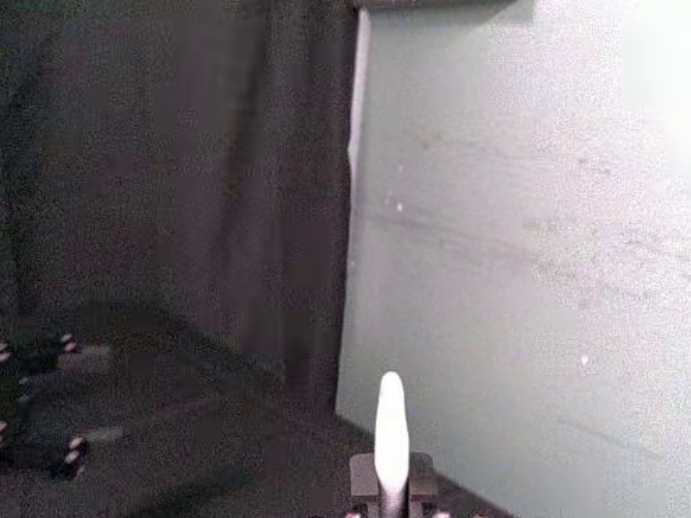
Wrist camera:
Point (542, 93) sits 694 millimeters from the camera.
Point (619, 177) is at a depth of 644 millimeters.
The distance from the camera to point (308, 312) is 939 millimeters.
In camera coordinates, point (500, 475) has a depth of 796 millimeters.
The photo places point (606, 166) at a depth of 652 millimeters.
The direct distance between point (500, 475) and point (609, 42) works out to 599 millimeters.
